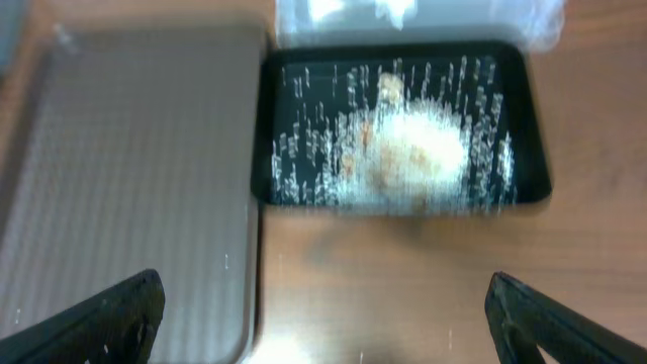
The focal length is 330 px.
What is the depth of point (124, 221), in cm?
35.1
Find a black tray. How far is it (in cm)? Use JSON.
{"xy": [488, 62], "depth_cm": 36.4}
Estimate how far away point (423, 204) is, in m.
0.328
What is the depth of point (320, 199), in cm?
34.1
